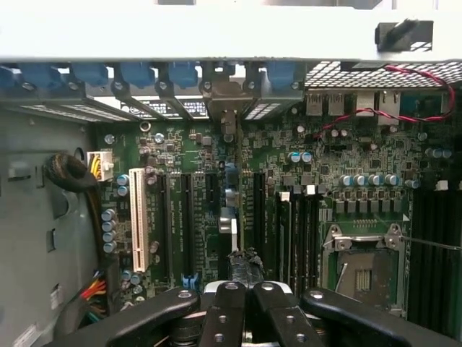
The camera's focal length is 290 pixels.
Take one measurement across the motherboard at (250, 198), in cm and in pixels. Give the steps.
Actual span ≈ 27.5 cm
Endpoints: (101, 192), (412, 206)
Apparent span = √((412 - 101)² + (206 - 192)²) = 311 px
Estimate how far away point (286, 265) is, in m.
0.25
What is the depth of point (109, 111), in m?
0.18
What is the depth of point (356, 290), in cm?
25.7
